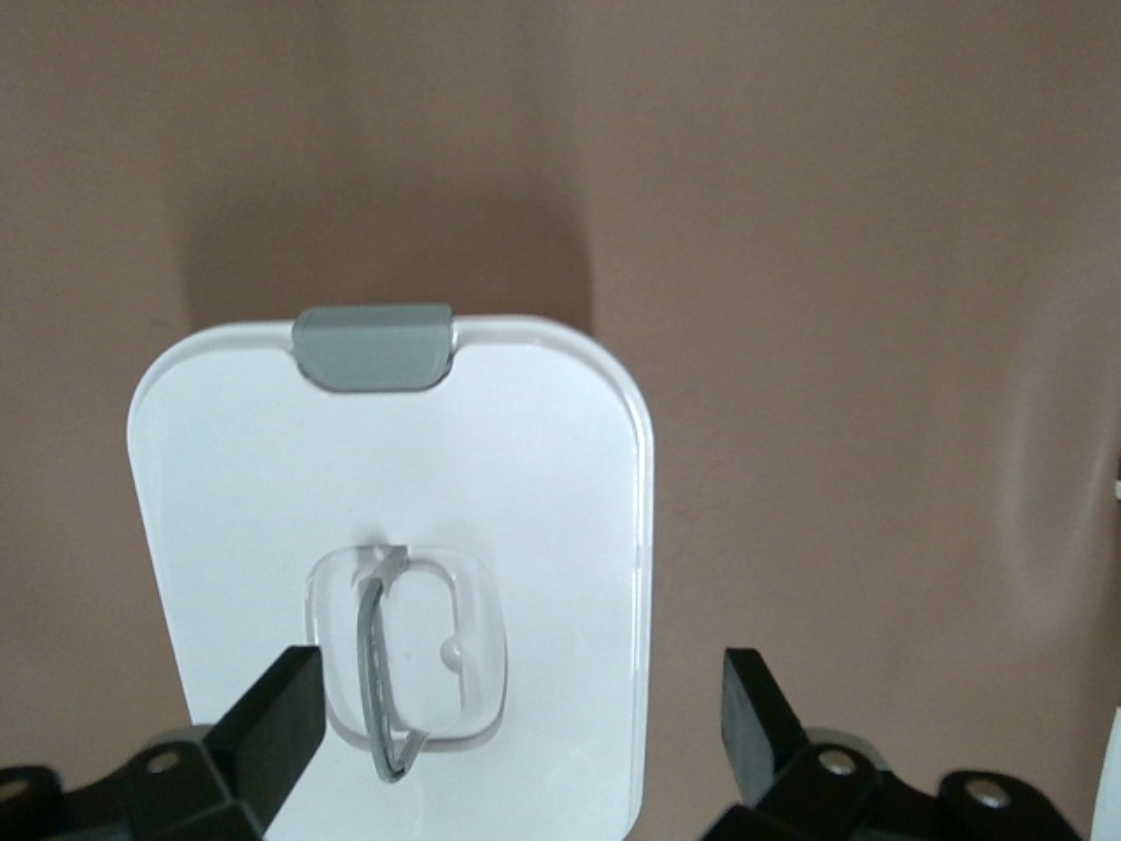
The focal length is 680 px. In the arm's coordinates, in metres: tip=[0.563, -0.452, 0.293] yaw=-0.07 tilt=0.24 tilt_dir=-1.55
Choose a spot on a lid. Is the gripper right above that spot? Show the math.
Lid: at (430, 512)
Spot straight below the gripper: (534, 465)
Gap right in the picture ≈ -0.048 m
Gap up in the picture ≈ -0.022 m
Picture right, in the arm's axes = (cos(yaw), sin(yaw)) = (cos(-0.07), sin(-0.07)) = (0.998, -0.070)
Picture up, in the arm's axes = (-sin(yaw), cos(yaw)) = (0.070, 0.998)
Move = gap right × picture right + gap up × picture up = -0.048 × (0.998, -0.070) + (-0.022) × (0.070, 0.998) = (-0.049, -0.019) m
Target = tip + move = (0.563, -0.452) + (-0.049, -0.019) = (0.514, -0.471) m
Length of the move = √((-0.049)² + (-0.019)²) = 0.053 m
Lined up (within 0.02 m)? 0.053 ≥ 0.02, so no
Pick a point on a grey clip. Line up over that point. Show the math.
Grey clip: at (352, 349)
Spot straight below the gripper: (534, 465)
Gap right in the picture ≈ -0.071 m
Gap up in the picture ≈ 0.055 m
Picture right, in the arm's axes = (cos(yaw), sin(yaw)) = (cos(-0.07), sin(-0.07)) = (0.998, -0.070)
Picture up, in the arm's axes = (-sin(yaw), cos(yaw)) = (0.070, 0.998)
Move = gap right × picture right + gap up × picture up = -0.071 × (0.998, -0.070) + 0.055 × (0.070, 0.998) = (-0.067, 0.060) m
Target = tip + move = (0.563, -0.452) + (-0.067, 0.060) = (0.496, -0.392) m
Length of the move = √((-0.067)² + 0.060²) = 0.090 m
Lined up already (within 0.02 m)? 0.090 ≥ 0.02, so no
